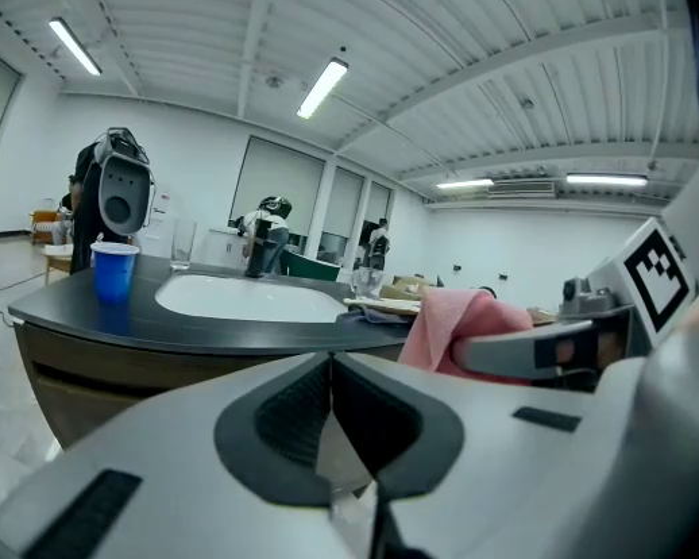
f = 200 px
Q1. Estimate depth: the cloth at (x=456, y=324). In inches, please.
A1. 6.1 inches

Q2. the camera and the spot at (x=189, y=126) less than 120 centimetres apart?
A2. No

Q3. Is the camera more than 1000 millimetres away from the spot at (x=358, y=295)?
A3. No

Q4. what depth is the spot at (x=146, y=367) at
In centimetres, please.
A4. 16.4 centimetres

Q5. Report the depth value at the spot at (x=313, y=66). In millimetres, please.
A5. 1585 millimetres

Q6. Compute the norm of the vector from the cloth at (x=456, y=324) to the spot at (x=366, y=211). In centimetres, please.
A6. 455.5 centimetres

